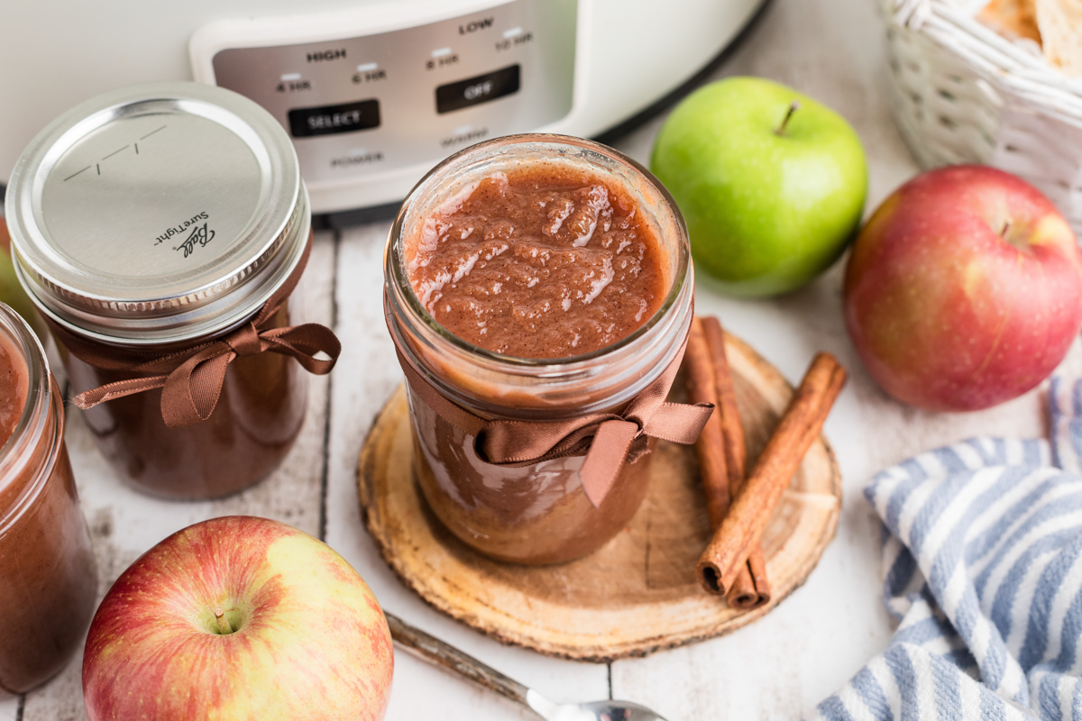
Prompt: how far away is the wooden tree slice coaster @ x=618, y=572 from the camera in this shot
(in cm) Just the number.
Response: 43.8

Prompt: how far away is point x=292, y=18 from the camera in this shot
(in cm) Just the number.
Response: 42.4

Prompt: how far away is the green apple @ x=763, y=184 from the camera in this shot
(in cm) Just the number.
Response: 47.3

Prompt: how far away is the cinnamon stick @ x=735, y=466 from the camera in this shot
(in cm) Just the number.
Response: 45.4

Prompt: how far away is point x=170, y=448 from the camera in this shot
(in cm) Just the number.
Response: 43.0

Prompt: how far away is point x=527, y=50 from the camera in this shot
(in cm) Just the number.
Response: 45.9

